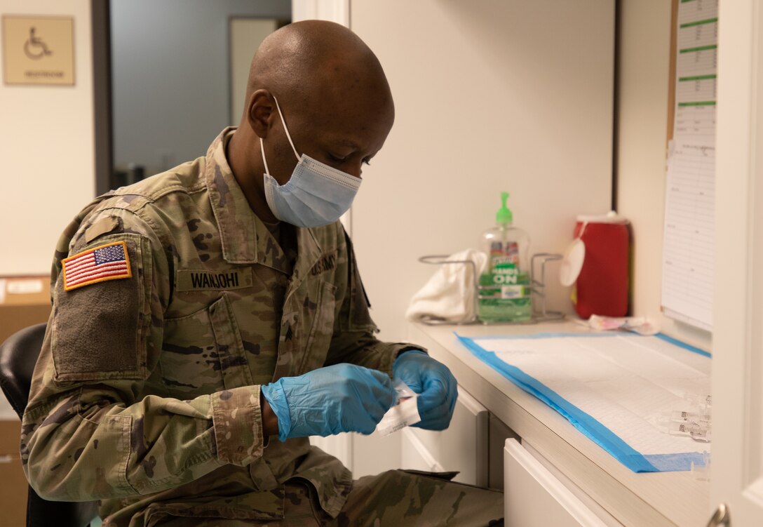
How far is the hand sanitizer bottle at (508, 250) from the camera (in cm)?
174.8
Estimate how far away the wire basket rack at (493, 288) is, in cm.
181.4
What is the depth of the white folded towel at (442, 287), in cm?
173.4
